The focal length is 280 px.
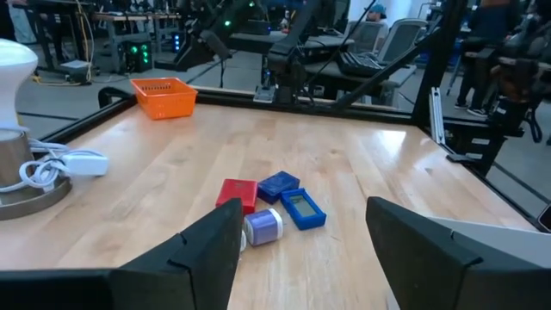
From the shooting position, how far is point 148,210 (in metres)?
0.34

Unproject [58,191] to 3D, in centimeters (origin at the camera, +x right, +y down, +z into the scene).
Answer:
(-26.7, 4.1, 33.5)

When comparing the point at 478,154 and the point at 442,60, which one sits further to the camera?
the point at 478,154

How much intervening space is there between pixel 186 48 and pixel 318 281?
0.49m

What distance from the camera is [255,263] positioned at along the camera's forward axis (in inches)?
11.22

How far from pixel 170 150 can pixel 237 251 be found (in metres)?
0.43

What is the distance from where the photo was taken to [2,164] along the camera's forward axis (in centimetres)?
29.9

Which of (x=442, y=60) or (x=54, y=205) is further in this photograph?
(x=442, y=60)

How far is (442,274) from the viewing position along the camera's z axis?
0.06 metres

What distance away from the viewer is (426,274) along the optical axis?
0.229 ft

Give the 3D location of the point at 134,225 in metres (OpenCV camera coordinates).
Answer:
(-0.164, 0.077, 0.318)

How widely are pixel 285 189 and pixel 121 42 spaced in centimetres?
462.6

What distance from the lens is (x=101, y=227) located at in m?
0.31

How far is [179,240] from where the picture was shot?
0.231 ft

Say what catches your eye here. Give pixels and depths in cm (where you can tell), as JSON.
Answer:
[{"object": "light-blue roll", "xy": [262, 226], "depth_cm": 30.0}, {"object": "red block", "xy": [237, 193]}]

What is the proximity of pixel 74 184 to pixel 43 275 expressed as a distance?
41.8 centimetres

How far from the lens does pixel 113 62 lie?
13.454 feet

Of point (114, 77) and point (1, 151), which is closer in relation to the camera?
point (1, 151)
